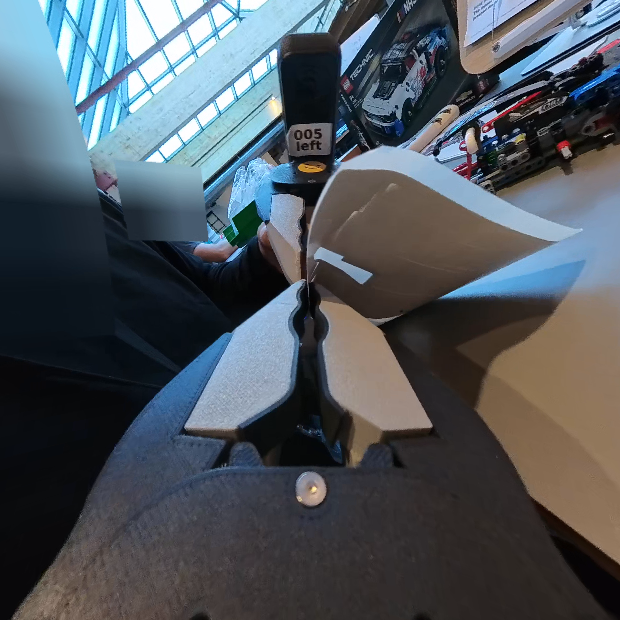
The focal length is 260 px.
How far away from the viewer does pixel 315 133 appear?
0.733ft

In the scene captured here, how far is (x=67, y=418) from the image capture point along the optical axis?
172 millimetres

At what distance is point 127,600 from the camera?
3.8 cm

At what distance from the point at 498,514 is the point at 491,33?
688 millimetres

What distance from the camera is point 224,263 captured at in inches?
16.18

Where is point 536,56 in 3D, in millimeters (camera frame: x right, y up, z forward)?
(451, 505, 518)

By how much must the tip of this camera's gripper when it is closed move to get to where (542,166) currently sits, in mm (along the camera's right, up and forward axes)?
(217, 120, 90)

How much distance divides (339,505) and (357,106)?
1.061 metres

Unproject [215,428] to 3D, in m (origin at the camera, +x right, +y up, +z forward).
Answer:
(-0.023, -0.029, 0.064)

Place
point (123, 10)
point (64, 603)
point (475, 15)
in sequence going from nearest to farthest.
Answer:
point (64, 603), point (475, 15), point (123, 10)

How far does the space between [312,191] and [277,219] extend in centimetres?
5.5

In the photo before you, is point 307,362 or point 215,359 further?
point 307,362

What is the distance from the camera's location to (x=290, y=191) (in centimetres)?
21.7

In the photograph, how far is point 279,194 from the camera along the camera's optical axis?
0.704ft

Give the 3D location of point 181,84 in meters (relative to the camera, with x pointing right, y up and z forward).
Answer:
(-2.264, 3.973, 4.589)

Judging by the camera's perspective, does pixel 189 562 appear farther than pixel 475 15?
No

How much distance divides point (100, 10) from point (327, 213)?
23.852 feet

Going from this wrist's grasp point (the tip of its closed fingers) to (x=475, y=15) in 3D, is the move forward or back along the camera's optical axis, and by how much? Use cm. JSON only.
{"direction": "forward", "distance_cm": 29.9}

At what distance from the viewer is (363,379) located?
78mm

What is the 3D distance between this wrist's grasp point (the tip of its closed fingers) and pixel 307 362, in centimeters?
14.7

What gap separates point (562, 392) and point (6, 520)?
280 mm

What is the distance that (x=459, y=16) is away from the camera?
0.476 meters

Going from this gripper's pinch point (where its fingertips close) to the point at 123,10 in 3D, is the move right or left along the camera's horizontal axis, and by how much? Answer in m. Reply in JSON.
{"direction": "left", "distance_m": 3.052}

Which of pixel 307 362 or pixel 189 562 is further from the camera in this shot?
pixel 307 362

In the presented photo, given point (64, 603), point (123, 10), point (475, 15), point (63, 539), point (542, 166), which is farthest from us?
point (123, 10)

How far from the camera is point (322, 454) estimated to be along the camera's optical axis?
22.8 centimetres

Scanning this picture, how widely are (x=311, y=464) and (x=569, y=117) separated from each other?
1.197 ft
